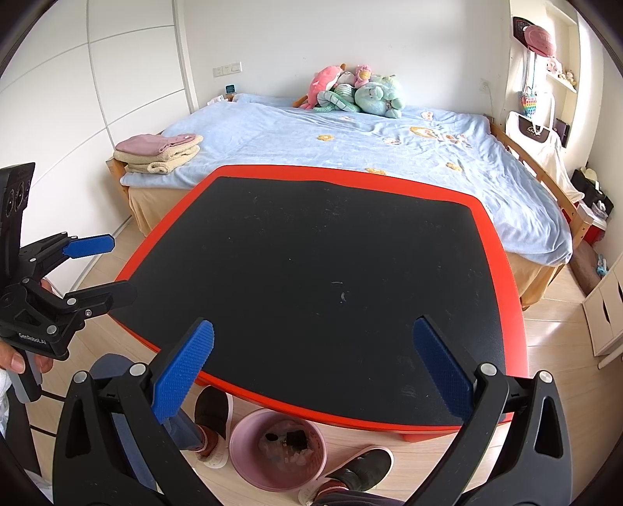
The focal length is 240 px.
1. Which is nearer in depth, the bed seen at (350, 148) or the table seen at (312, 241)?
the table
2. What's the distance from my viewpoint to the pink waste bin seen at (243, 429)? I need it in cm.
42.3 cm
3. How far does the camera sit from point (348, 227)? I need it in cm.
42.8 cm
4. Please estimate how far the table seen at (312, 241) lies from the bed seen at (350, 148). I need it in cm.
57.5 cm
5. Compute the depth of point (322, 52) in camera coordinates. I need it in cm.
117.5 cm
6. Measure point (370, 126) to the pink waste bin seen at (243, 429), straight line. I need it in cm.
126.7 cm
